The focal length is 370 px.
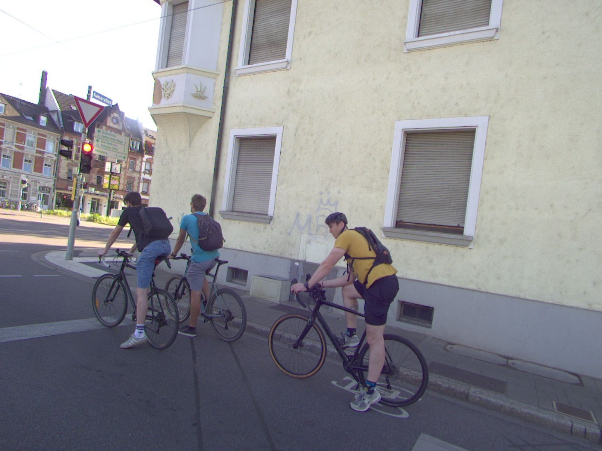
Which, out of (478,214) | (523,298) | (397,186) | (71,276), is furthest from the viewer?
(71,276)

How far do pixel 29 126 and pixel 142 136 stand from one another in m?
19.1

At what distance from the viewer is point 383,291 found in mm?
3501

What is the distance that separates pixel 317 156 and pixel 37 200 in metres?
58.5

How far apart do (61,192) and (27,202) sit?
183 inches

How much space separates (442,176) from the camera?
259 inches

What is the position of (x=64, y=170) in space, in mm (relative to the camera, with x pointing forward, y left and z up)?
(54991, 35333, 7921)

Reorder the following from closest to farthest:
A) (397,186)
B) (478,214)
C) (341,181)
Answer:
(478,214)
(397,186)
(341,181)

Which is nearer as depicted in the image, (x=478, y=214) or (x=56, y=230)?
(x=478, y=214)

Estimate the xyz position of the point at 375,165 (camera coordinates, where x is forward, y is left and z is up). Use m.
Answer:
(7.05, -1.41, 1.09)

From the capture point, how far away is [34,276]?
7.47 m

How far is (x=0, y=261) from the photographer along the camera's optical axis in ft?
28.5

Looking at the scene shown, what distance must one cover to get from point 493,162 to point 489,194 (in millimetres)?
498

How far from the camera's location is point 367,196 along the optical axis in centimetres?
709

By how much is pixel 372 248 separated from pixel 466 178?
11.9 ft

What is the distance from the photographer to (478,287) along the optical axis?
6029mm

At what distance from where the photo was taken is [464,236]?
6.08m

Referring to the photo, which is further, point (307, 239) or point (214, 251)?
point (307, 239)

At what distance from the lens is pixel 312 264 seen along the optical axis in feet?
24.7

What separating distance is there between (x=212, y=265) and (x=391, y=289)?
2.59m

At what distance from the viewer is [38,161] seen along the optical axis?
52.0 meters

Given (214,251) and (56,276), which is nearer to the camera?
(214,251)

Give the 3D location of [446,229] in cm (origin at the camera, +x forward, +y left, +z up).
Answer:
(651, -253, -6)
